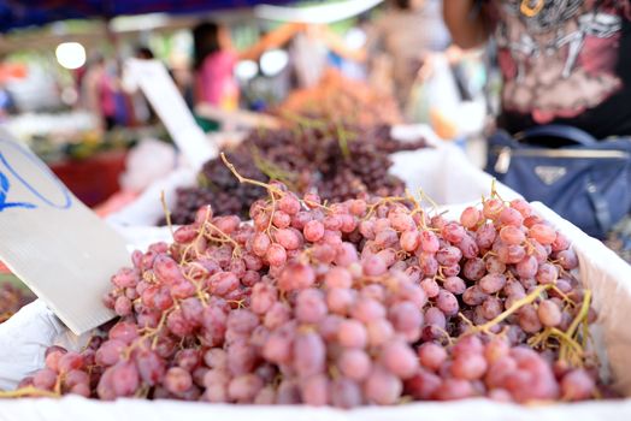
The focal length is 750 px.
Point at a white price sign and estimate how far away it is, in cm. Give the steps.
Pixel: (171, 110)
Endpoints: (136, 59), (206, 160)
Apparent span = sqrt((206 - 136)**2 + (160 - 59)**2) = 123 px
Real span ~ 21.1 cm
Distance = focal length * real span / apparent span = 750 * 21.1 / 123 = 128.7 cm
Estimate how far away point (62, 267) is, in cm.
84.0
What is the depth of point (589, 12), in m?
1.07
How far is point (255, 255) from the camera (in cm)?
78.2
